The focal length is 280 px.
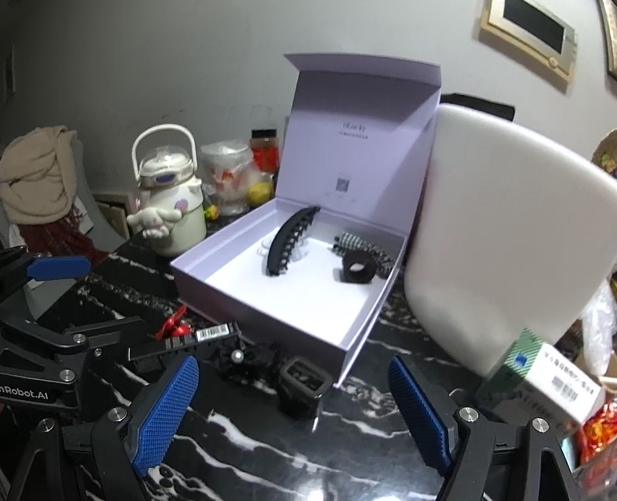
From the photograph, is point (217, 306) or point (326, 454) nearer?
point (326, 454)

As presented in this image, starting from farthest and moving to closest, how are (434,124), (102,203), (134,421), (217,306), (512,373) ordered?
1. (102,203)
2. (434,124)
3. (217,306)
4. (512,373)
5. (134,421)

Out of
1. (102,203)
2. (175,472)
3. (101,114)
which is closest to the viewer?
(175,472)

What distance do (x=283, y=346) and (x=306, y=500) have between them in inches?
5.73

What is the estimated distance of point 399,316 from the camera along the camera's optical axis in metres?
0.329

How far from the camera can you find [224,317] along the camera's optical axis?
28.7cm

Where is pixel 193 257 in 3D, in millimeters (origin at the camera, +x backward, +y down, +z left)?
(-330, 7, 143)

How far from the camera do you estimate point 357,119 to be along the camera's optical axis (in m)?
0.373

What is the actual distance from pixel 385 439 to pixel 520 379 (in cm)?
13.4

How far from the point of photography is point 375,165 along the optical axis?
0.376 m

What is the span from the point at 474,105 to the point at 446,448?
433mm

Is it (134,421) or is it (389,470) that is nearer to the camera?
(134,421)

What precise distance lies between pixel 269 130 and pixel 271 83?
0.403 ft

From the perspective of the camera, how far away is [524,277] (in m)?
0.195

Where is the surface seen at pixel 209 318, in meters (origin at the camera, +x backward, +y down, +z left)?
(-0.305, 0.078, 0.115)

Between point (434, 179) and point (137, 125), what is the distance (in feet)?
2.898

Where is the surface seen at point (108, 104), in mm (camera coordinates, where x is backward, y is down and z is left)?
(-708, -549, 693)

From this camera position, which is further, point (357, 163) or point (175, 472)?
point (357, 163)

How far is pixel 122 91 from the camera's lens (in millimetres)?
671

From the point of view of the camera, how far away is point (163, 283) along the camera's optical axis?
0.354 m

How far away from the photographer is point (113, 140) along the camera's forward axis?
787 millimetres

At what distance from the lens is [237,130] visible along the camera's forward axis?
653 millimetres

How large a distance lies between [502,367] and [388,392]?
114 millimetres
